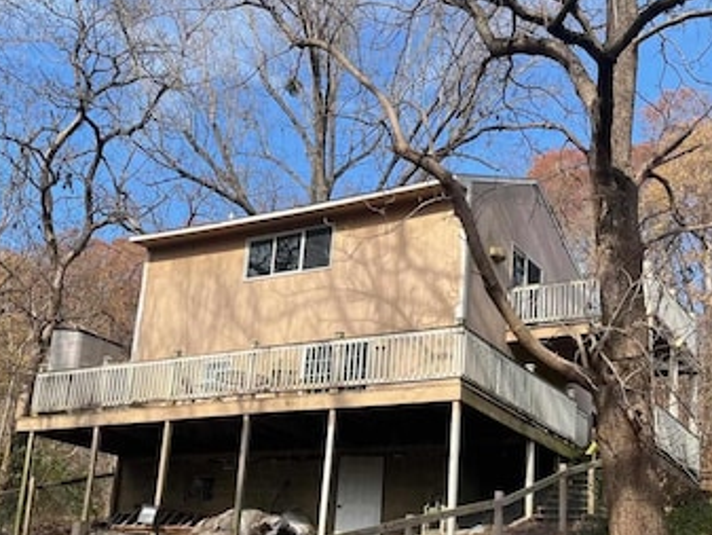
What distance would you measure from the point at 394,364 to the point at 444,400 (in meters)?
1.10

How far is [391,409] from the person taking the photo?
14692mm

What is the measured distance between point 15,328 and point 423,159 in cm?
2283

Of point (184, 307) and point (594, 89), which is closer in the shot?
point (594, 89)

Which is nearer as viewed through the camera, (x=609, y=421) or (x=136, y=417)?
(x=609, y=421)

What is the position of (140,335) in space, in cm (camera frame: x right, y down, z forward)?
(-458, 145, 1941)

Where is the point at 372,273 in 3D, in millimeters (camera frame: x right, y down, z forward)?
(314, 137, 17291)

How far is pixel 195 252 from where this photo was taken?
63.4 ft

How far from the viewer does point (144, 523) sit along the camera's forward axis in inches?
674

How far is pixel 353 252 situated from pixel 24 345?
50.5ft

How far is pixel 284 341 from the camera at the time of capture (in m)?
17.6

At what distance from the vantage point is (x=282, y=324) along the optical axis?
17755 millimetres

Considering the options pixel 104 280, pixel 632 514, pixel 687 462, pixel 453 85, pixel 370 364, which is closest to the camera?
pixel 632 514

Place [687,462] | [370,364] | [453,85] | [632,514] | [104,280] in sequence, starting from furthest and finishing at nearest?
1. [104,280]
2. [453,85]
3. [687,462]
4. [370,364]
5. [632,514]

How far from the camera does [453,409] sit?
13497 millimetres

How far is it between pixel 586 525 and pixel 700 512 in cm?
234

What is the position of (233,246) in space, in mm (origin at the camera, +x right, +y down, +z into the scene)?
(-2511, -412, 18909)

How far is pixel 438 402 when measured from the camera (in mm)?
13682

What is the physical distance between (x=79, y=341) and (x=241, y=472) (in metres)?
5.39

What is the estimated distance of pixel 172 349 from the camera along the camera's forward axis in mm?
18845

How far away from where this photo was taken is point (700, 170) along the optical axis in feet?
104

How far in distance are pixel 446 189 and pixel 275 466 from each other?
9177 millimetres

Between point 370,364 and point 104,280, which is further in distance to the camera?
point 104,280
